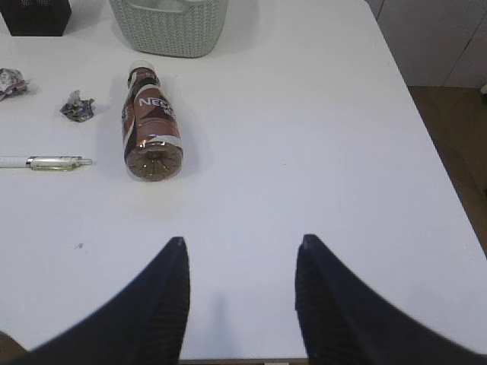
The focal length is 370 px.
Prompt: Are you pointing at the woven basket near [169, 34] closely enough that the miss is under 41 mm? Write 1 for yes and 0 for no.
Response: 0

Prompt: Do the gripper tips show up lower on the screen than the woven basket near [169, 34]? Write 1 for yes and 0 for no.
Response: 1.

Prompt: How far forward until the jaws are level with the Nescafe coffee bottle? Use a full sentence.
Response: The axial distance from the jaws to the Nescafe coffee bottle is 256 mm.

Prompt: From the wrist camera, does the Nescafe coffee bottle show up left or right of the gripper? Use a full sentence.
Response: The Nescafe coffee bottle lies to the gripper's left.

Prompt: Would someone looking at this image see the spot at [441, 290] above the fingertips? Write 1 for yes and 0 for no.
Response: 0.

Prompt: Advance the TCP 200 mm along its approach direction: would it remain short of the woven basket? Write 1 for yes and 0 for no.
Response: 1

